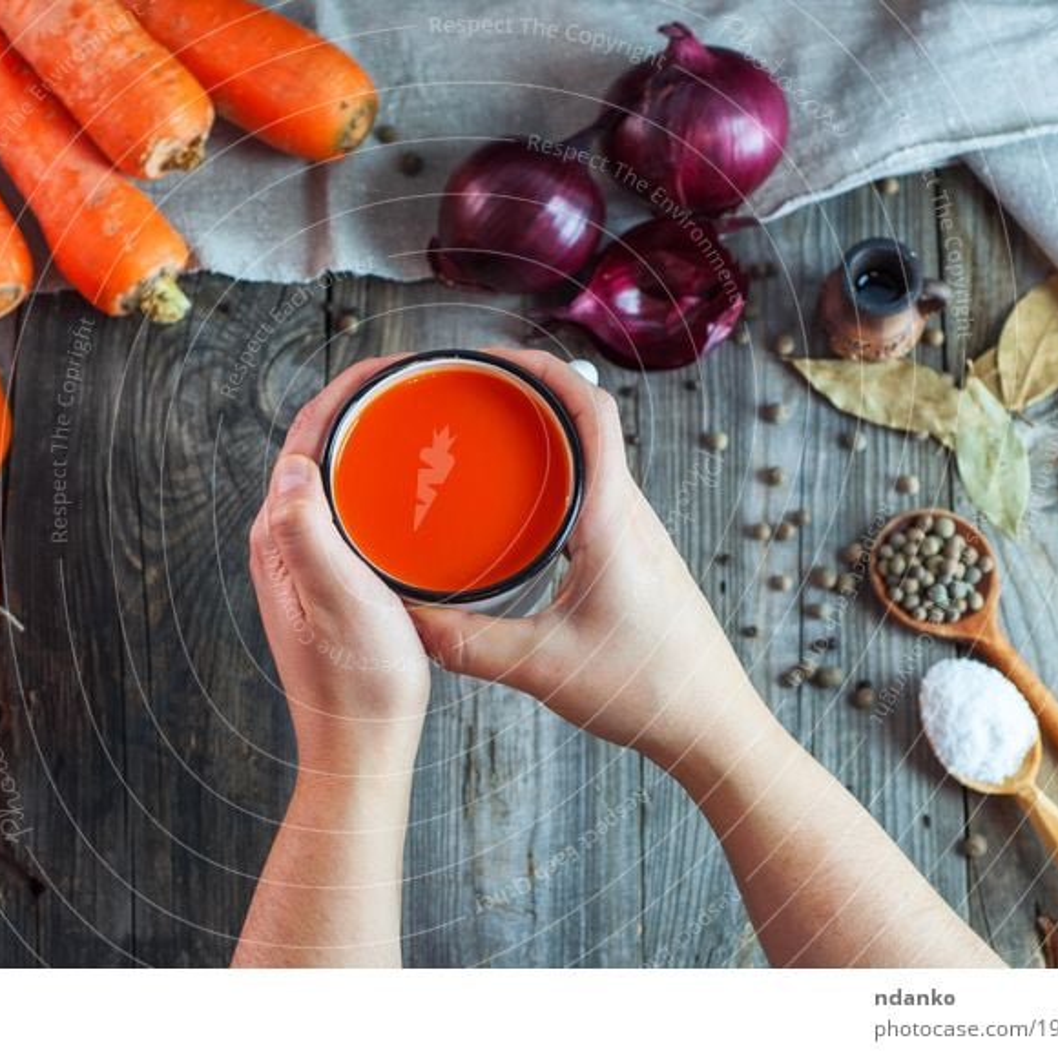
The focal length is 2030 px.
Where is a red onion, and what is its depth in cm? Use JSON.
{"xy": [661, 296], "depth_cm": 75.4}
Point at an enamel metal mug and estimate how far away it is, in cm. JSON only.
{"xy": [456, 480], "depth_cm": 64.8}
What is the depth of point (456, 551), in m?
0.646
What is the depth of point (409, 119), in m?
0.773
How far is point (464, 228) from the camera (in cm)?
74.8
